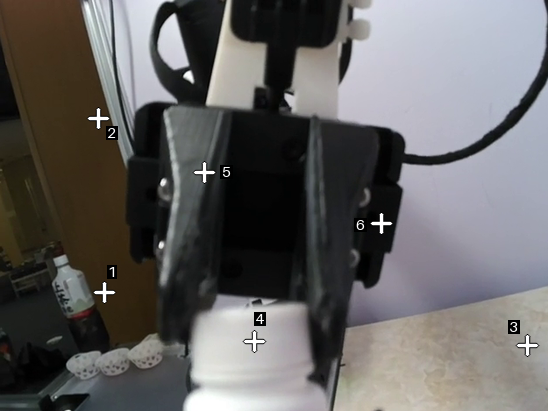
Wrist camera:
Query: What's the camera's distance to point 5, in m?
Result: The camera is 0.113 metres from point 5.
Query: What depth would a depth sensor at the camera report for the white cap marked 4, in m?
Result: Somewhere near 0.082 metres.
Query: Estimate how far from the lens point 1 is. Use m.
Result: Depth: 1.643 metres.
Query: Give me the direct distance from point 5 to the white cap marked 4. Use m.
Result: I get 0.048 metres.
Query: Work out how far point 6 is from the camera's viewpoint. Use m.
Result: It's about 0.169 metres away.
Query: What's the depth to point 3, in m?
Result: Approximately 0.528 metres.
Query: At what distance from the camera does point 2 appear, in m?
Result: Roughly 1.475 metres.
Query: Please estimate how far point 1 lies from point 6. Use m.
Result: About 1.663 metres apart.
